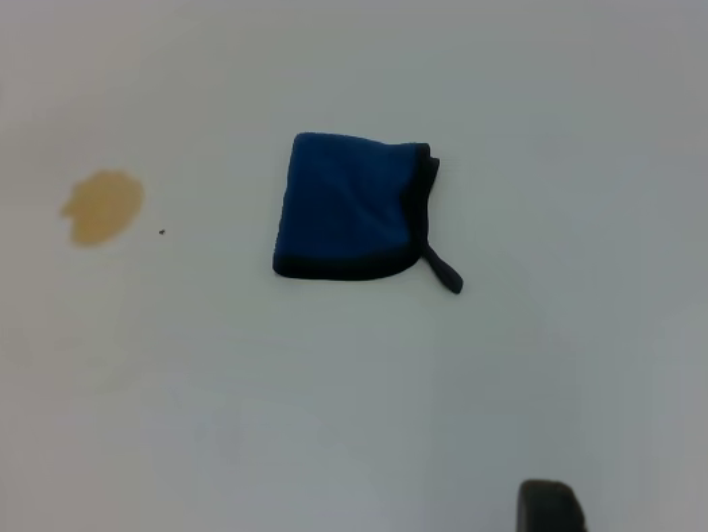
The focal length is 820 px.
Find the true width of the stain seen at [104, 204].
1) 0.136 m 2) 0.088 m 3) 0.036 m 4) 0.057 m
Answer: 4)
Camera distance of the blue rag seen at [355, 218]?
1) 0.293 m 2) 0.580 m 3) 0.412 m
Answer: 2)
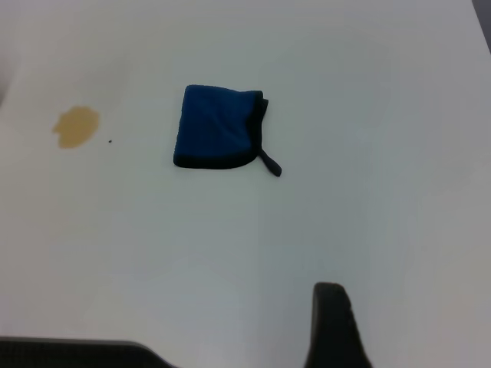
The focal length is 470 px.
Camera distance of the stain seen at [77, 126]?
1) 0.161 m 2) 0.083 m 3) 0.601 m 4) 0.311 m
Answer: 3)
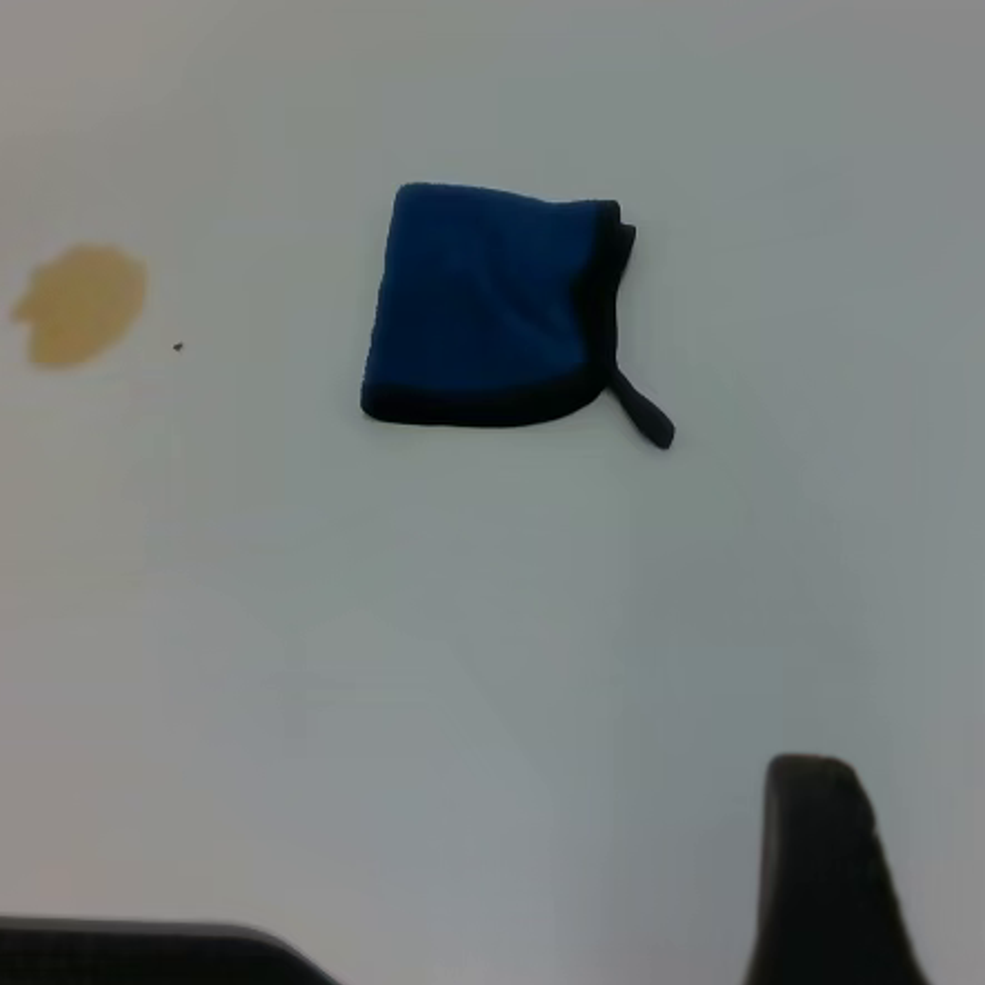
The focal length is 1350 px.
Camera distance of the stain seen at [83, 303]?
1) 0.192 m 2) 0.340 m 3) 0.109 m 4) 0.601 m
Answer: 4)
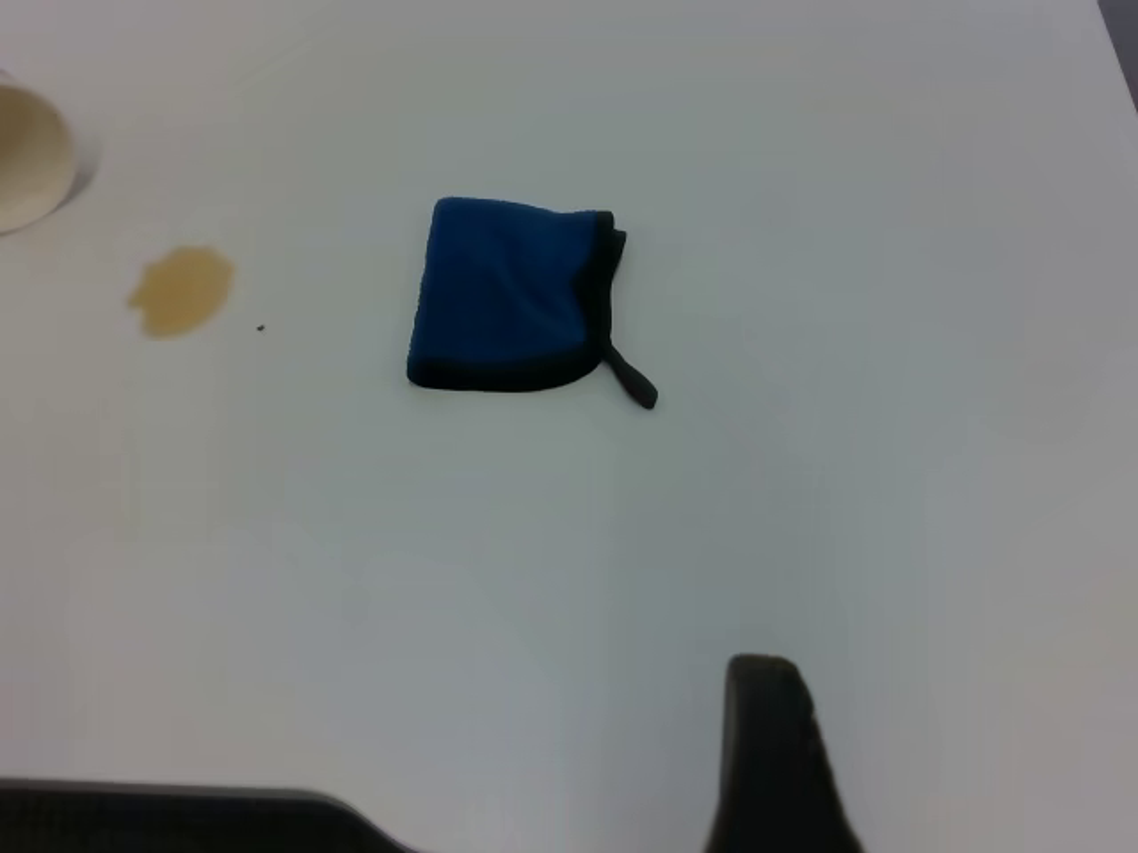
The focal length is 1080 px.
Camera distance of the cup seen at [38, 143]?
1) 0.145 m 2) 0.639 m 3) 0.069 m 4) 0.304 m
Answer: 2)
